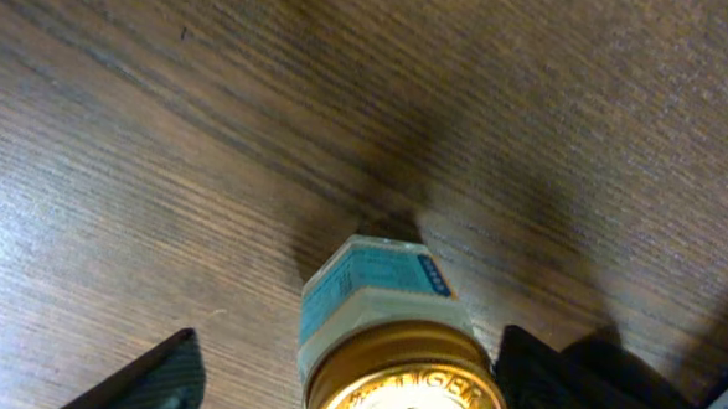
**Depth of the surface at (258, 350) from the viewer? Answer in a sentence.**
Looking through the camera, the surface at (258, 350) is about 5.0 in away.

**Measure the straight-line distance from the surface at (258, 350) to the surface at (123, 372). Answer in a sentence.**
Taking depth into account, the surface at (258, 350) and the surface at (123, 372) are 2.4 in apart.

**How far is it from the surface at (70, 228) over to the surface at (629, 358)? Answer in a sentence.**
From the surface at (70, 228) to the surface at (629, 358) it is 6.9 in.

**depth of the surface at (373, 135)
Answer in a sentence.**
From the lens, the surface at (373, 135) is about 4.3 in away.

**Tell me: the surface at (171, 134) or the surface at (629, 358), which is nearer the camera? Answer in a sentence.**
Of the two, the surface at (171, 134) and the surface at (629, 358), the one nearest the camera is the surface at (171, 134).

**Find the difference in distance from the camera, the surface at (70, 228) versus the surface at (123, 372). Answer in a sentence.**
The camera's distance to the surface at (70, 228) is greater than its distance to the surface at (123, 372) by 1.6 in.

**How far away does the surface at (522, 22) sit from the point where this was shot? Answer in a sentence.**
The estimated depth of the surface at (522, 22) from the camera is 4.1 in.

